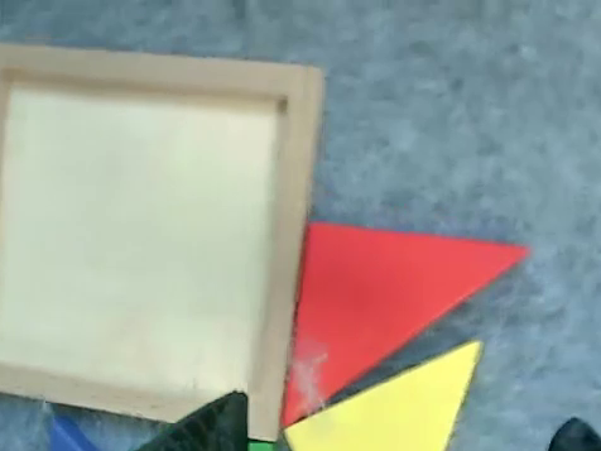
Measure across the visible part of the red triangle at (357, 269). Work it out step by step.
Real span ≈ 4.6 cm
Edge pixels: (323, 222), (408, 340)
Span in pixels = √((408 - 323)² + (340 - 222)²) = 145 px
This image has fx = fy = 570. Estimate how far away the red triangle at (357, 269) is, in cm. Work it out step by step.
Depth = focal length · real span / span in pixels = 570 · 4.6 / 145 = 18.1 cm
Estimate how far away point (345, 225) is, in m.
0.18
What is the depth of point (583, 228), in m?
0.18
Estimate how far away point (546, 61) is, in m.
0.18
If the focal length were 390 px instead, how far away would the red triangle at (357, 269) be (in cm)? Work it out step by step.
Depth = focal length · real span / span in pixels = 390 · 4.6 / 145 = 12.4 cm
